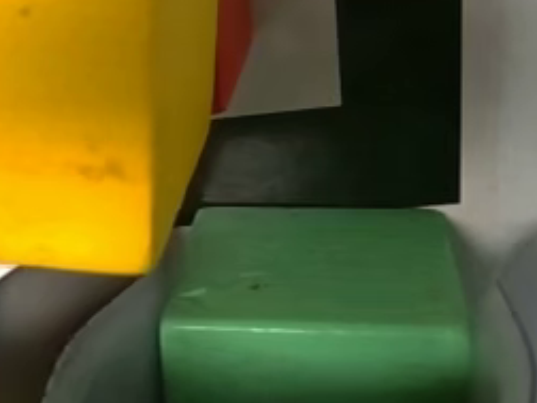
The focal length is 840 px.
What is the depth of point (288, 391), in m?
0.108
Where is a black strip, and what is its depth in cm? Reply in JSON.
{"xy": [382, 150], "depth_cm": 13.3}
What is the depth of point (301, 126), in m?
0.134
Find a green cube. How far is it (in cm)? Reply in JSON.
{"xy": [316, 323], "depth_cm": 10.4}
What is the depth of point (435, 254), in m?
0.119
